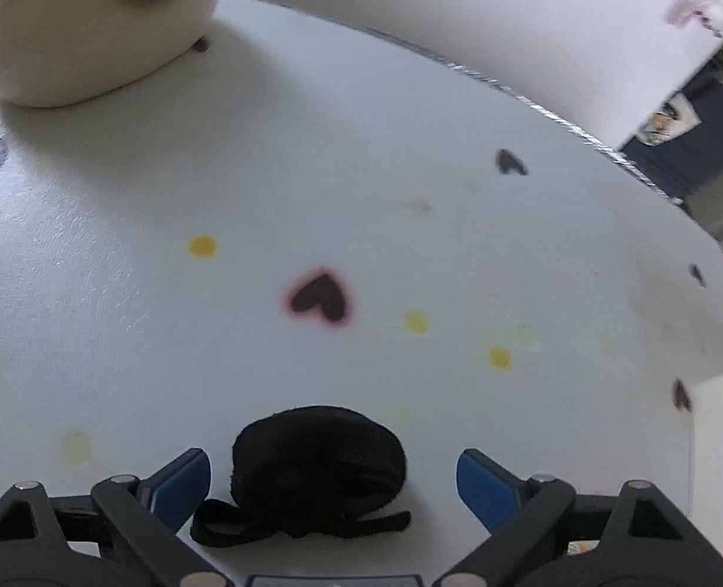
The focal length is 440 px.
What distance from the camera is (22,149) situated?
19.1 cm

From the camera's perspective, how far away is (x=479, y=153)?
11.90 inches

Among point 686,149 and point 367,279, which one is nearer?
point 367,279

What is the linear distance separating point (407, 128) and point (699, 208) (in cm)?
243.0

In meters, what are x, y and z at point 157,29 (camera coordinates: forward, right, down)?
(0.212, -0.118, -0.165)

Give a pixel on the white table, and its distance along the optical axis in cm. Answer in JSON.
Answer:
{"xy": [97, 276], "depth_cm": 17.5}

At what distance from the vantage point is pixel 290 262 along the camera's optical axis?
0.210 metres

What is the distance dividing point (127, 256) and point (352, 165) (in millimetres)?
137

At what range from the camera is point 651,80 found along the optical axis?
36.88 inches

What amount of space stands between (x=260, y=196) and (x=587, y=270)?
0.225 meters

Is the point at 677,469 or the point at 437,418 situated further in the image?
the point at 677,469

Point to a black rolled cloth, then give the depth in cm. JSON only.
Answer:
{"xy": [316, 465], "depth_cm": 12.8}

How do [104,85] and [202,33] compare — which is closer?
[104,85]

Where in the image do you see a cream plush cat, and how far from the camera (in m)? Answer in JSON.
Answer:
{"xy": [97, 17], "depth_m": 0.175}

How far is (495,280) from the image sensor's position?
9.80 inches

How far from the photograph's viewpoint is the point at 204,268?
0.635ft

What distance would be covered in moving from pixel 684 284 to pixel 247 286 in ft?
1.290

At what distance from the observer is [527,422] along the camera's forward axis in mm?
212

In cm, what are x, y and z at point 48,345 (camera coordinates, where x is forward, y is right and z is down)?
(15.4, -13.3, 1.8)

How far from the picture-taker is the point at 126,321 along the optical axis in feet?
0.560
